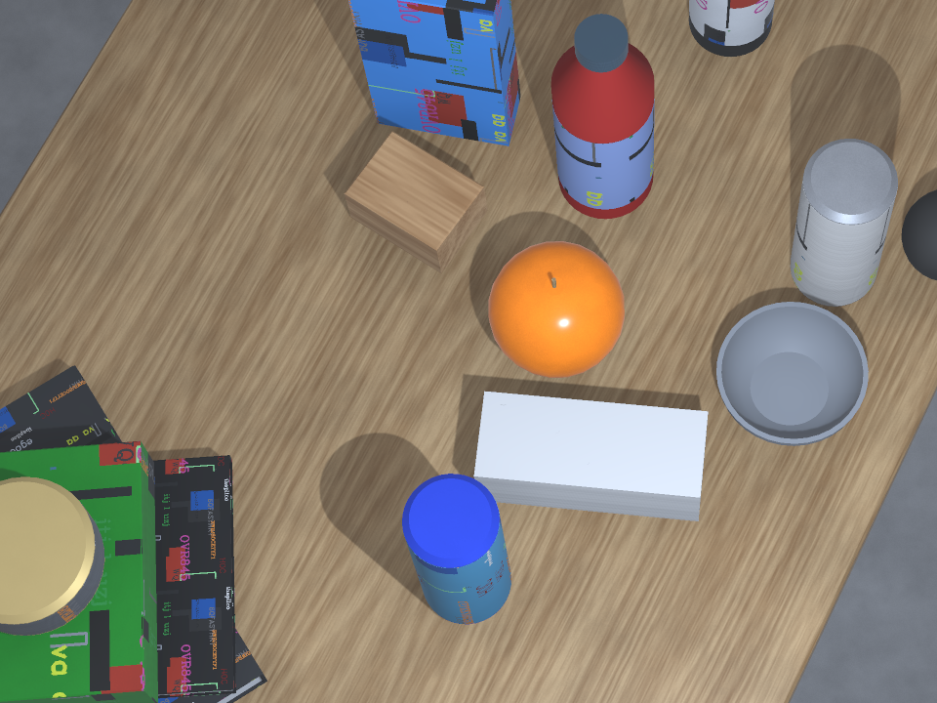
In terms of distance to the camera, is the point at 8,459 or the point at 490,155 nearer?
the point at 8,459

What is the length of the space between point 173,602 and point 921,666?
2.789ft

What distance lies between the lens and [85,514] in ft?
4.394

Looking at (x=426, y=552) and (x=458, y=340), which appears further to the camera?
(x=458, y=340)

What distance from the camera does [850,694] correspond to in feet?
6.638

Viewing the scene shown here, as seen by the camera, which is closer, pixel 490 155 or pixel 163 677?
pixel 163 677

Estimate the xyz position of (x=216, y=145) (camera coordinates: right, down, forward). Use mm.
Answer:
(-161, -131, 1530)

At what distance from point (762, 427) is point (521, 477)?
0.153m

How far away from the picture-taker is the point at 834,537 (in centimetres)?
141.3

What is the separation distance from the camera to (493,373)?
1.464 metres

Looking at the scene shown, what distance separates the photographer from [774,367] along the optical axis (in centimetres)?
144.8

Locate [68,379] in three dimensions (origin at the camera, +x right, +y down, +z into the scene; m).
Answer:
(-0.244, 0.017, 1.460)

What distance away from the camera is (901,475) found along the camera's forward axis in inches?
82.16

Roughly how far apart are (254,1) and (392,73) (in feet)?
0.517

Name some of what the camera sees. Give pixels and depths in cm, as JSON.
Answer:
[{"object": "bowl", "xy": [792, 373], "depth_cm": 144.6}]

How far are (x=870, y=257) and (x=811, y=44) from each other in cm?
19.1

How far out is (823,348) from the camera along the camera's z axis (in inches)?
56.86

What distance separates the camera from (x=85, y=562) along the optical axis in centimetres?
132.7
